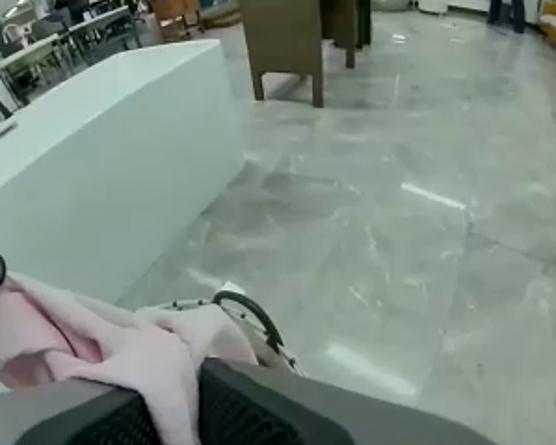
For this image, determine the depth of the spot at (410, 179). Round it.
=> approx. 1.17 m
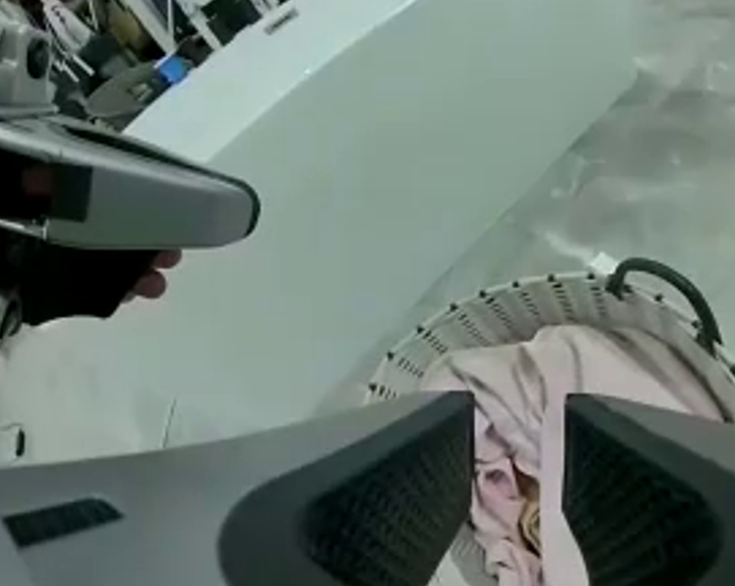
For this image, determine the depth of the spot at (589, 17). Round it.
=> approx. 0.72 m
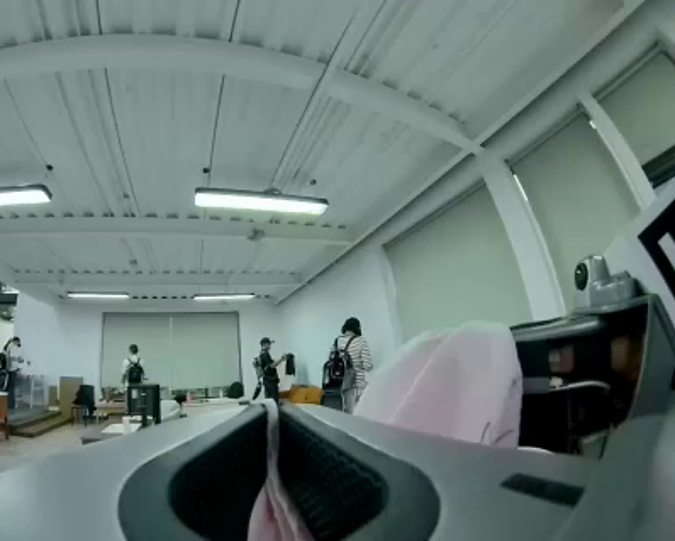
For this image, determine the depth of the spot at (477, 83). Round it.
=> approx. 1.70 m
